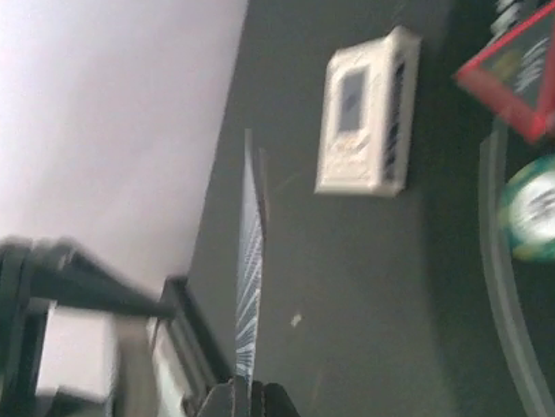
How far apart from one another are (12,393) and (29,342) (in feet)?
0.085

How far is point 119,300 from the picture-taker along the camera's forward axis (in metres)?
0.258

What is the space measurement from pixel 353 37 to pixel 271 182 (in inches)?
5.86

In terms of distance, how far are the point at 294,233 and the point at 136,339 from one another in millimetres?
217

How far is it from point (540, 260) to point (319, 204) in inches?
7.36

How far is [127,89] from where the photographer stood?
615 millimetres

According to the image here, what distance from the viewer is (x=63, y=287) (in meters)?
0.246

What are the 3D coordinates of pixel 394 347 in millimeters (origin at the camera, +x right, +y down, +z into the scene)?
(68, 82, 319)

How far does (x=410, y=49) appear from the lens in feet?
1.057

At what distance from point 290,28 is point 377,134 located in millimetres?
196

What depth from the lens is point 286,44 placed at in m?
0.477

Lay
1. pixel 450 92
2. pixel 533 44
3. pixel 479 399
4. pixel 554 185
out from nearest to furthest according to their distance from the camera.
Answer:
1. pixel 554 185
2. pixel 533 44
3. pixel 479 399
4. pixel 450 92

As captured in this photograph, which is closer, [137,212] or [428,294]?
[428,294]

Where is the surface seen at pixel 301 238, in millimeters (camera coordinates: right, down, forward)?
(18, 24, 424)

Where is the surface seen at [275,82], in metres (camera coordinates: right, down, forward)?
(-0.003, -0.113, 0.487)

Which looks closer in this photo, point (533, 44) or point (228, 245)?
point (533, 44)

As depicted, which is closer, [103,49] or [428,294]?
[428,294]

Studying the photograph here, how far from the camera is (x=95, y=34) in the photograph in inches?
22.74

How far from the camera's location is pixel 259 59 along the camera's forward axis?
52.6 centimetres

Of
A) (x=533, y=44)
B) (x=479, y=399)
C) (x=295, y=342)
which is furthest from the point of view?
(x=295, y=342)

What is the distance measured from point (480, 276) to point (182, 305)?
0.459 meters

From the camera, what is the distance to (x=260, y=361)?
0.468 m

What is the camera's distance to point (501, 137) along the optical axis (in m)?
0.264
